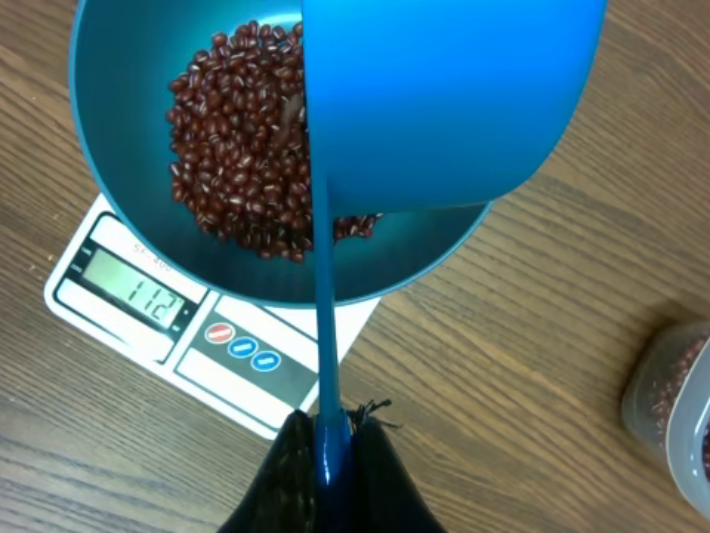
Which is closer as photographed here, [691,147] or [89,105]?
[89,105]

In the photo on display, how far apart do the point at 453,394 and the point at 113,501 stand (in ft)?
0.669

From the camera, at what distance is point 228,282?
18.2cm

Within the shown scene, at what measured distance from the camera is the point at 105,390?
263 mm

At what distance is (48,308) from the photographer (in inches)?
10.19

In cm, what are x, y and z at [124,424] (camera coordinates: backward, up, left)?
(-26.5, -8.8, 12.9)

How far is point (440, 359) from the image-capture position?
0.290 meters

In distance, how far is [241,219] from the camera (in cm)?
21.9

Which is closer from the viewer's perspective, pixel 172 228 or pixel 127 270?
pixel 172 228

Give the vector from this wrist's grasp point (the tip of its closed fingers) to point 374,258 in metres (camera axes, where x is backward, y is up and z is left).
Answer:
(-0.114, 0.038, -0.010)

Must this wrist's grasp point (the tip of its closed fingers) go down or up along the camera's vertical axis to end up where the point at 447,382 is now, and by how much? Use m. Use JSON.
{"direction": "down", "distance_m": 0.036}

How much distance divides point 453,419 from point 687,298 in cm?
17.3

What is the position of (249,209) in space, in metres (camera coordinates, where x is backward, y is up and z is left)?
(-0.217, 0.026, 0.048)

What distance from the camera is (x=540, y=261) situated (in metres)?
0.298

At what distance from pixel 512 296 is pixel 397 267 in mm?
131

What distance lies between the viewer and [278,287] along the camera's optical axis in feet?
0.625

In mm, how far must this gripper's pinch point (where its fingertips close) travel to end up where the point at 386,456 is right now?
23

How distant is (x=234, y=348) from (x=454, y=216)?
0.448ft

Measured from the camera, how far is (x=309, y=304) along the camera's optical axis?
0.580 ft

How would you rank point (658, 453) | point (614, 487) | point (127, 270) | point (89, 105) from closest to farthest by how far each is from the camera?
point (89, 105), point (127, 270), point (658, 453), point (614, 487)

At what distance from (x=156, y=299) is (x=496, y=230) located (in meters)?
0.200

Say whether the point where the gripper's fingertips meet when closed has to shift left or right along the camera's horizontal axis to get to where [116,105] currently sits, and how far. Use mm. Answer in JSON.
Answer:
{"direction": "left", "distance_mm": 94}

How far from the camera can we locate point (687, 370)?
0.260 metres

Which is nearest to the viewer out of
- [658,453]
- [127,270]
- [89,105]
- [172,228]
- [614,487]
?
[89,105]

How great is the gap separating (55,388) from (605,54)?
384 mm

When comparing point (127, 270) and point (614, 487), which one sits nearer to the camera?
point (127, 270)

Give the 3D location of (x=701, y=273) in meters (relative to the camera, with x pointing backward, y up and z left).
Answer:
(-0.314, -0.004, -0.226)
